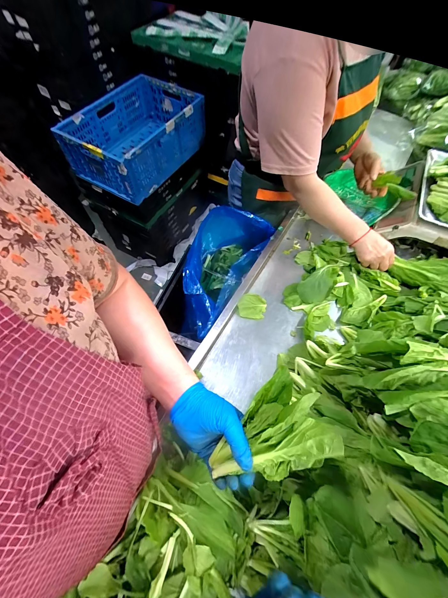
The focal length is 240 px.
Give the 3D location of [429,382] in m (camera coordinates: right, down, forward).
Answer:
(0.310, 0.127, 0.369)

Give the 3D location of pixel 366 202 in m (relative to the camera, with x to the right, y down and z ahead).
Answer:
(0.473, -0.319, 0.813)

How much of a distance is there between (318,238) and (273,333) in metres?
0.356

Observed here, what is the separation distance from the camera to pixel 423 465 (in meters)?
0.273

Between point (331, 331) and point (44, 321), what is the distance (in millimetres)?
586

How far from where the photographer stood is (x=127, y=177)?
1019 millimetres

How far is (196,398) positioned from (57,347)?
19.2 centimetres

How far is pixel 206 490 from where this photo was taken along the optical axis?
399 mm

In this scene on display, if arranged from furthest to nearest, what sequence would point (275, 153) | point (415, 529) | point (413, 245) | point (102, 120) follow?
1. point (102, 120)
2. point (413, 245)
3. point (275, 153)
4. point (415, 529)

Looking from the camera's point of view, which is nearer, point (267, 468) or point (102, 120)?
point (267, 468)

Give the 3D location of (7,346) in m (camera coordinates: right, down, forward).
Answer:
(-0.153, 0.034, 0.173)

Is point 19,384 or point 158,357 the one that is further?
point 158,357

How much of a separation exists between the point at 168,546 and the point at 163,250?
4.567 ft

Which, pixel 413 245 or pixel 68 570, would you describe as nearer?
pixel 68 570

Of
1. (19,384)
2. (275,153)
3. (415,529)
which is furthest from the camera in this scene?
(275,153)

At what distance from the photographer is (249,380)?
1.783 ft

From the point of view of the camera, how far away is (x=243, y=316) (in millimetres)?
613

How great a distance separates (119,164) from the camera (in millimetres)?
964

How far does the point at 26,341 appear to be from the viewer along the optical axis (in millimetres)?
183

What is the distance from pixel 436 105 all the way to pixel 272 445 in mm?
1267

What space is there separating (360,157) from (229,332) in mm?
666

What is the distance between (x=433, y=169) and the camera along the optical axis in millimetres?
680

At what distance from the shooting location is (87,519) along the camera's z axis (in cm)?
25.3
